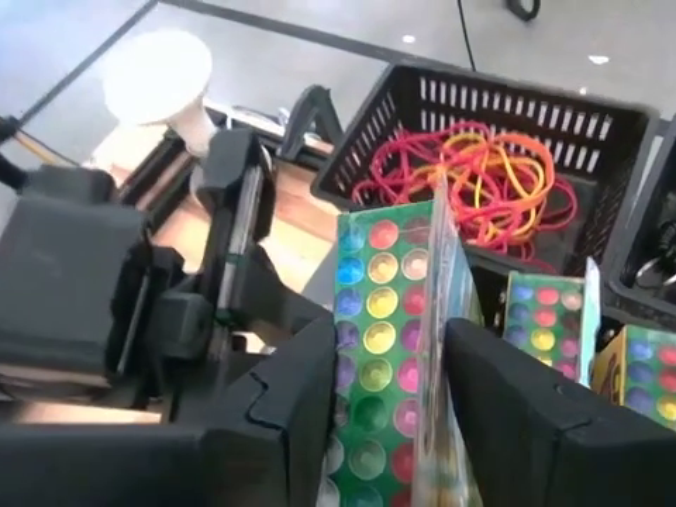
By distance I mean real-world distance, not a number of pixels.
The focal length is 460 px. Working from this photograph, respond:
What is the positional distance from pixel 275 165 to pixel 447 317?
1.481 feet

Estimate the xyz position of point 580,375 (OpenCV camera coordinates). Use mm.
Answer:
(67, 34, 123)

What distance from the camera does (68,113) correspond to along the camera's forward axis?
6.851 ft

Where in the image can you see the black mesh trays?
(530,107)

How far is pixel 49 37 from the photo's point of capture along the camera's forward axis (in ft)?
8.187

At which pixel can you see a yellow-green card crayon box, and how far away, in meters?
(396,282), 0.101 meters

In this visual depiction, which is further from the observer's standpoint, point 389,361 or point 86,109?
point 86,109

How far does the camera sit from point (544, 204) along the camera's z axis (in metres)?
0.250

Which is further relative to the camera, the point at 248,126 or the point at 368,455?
the point at 248,126

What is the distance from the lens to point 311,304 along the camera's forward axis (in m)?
0.190

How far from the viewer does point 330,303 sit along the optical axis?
10.93 inches

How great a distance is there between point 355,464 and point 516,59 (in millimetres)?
1806

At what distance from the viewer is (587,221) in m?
0.253

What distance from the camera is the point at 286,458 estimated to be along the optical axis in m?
0.062

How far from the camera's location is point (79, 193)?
0.134 meters

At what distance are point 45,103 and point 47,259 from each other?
8.297 feet

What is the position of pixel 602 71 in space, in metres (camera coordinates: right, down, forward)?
(0.891, -0.615, 1.495)

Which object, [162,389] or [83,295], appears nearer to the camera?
[83,295]

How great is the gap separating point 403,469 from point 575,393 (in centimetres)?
3.6
